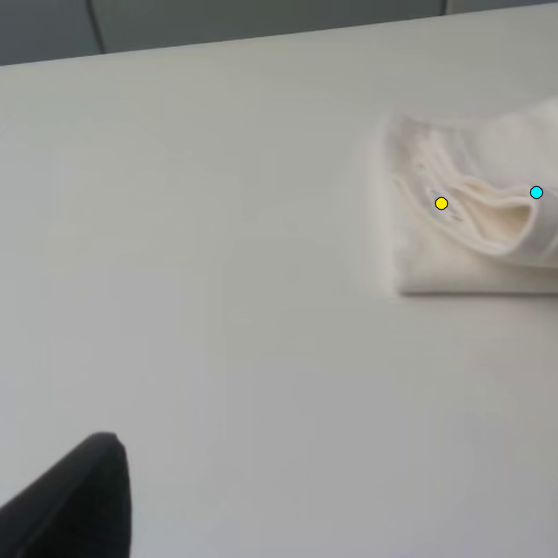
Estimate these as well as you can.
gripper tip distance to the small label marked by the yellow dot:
38.7 cm
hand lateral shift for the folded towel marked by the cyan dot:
12.3 cm to the right
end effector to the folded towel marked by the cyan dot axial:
29.6 cm
